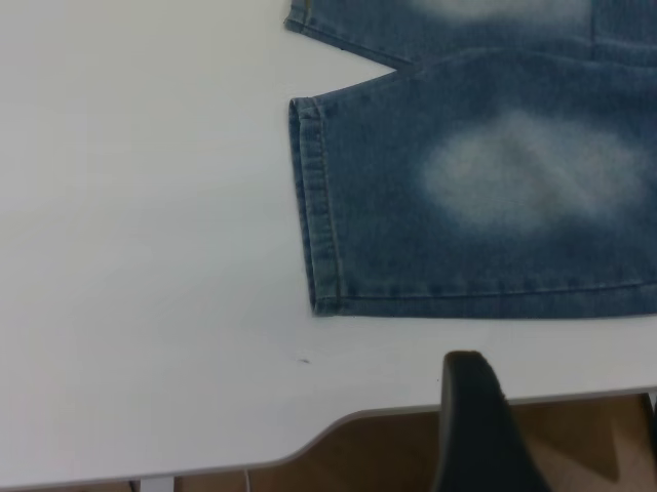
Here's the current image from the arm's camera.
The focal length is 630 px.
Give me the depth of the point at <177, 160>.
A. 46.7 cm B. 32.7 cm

A.

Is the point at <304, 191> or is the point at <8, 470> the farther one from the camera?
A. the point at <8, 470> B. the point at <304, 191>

B.

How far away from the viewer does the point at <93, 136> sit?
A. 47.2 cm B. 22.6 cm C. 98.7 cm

A.

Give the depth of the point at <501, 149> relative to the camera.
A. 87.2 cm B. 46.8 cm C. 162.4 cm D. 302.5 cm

B.

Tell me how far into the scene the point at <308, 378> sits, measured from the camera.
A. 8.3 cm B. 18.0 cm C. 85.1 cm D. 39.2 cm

D.

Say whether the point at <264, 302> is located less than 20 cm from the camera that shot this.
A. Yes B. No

B.

